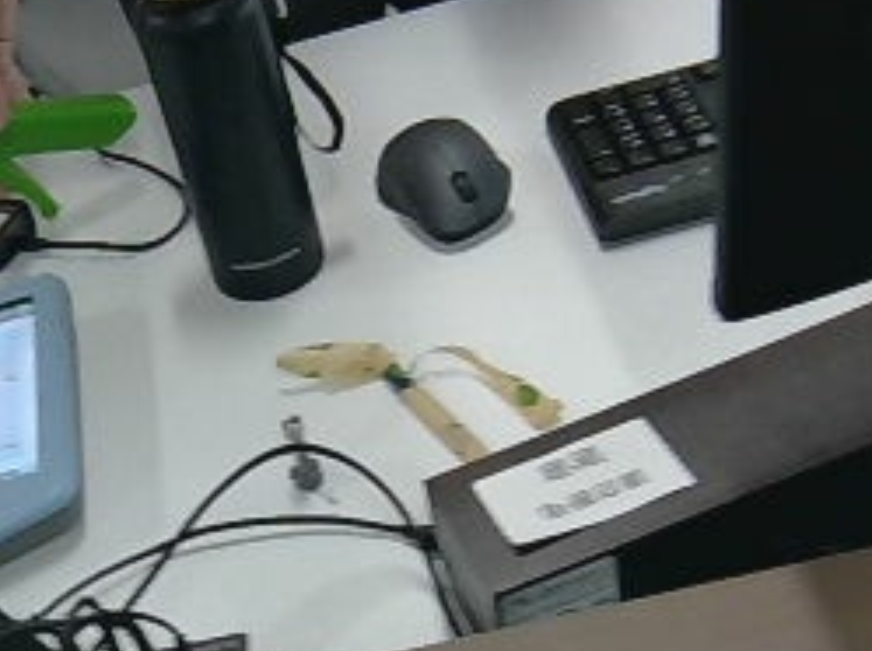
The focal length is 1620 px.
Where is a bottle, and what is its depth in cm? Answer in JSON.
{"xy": [201, 19], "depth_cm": 83.8}
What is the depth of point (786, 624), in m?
0.564
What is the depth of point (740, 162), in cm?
57.7
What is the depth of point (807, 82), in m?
0.559
